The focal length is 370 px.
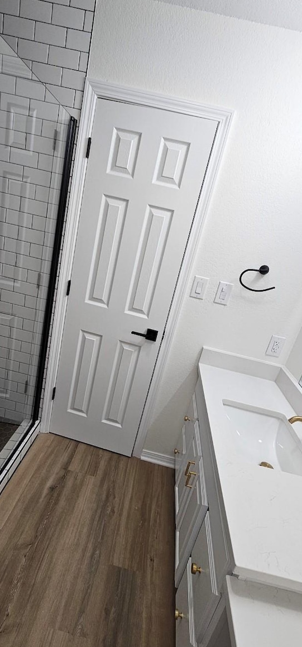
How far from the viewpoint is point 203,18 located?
5.93 ft

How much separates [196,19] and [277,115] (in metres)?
0.58

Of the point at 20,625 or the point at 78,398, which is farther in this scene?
the point at 78,398

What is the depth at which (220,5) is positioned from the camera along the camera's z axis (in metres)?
1.72

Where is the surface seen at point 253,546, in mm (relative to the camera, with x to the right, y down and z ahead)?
(273, 594, 987)

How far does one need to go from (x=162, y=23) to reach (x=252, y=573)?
2.25m

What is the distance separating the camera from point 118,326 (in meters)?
2.28

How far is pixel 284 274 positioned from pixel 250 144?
70 centimetres

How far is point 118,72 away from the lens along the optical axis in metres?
1.90

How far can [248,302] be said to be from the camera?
216 cm

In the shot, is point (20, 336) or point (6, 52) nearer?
point (6, 52)

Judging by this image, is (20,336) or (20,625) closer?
(20,625)

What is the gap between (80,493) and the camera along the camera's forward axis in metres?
2.13

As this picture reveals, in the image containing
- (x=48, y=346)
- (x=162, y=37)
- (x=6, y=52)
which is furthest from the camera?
(x=48, y=346)

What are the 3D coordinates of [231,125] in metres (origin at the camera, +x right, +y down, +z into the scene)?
(0.40, -0.98, 1.91)

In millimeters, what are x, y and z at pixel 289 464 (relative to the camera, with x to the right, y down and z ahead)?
(581, 592, 1565)

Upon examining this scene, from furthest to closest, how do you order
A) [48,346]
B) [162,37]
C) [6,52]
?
[48,346] → [162,37] → [6,52]

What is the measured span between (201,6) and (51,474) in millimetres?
2540

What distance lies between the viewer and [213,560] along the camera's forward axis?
45.5 inches

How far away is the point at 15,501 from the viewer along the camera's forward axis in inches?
77.3

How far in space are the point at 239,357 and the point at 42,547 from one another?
145cm

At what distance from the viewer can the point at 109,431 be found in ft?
8.25

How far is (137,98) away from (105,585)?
7.67 feet
